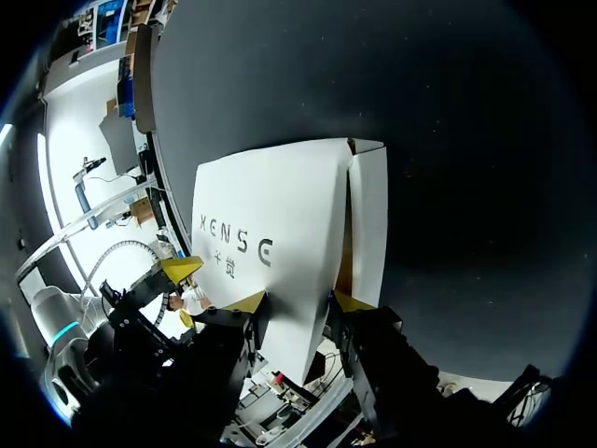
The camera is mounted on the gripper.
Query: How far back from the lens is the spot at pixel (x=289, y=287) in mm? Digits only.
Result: 96
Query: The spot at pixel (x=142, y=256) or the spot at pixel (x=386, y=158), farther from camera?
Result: spot at pixel (x=142, y=256)
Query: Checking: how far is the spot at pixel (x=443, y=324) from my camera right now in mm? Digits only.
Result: 112
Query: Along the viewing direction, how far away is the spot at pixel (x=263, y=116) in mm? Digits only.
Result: 155
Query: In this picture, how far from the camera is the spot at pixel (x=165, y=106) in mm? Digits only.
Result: 355
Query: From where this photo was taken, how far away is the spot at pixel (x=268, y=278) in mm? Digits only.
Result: 105
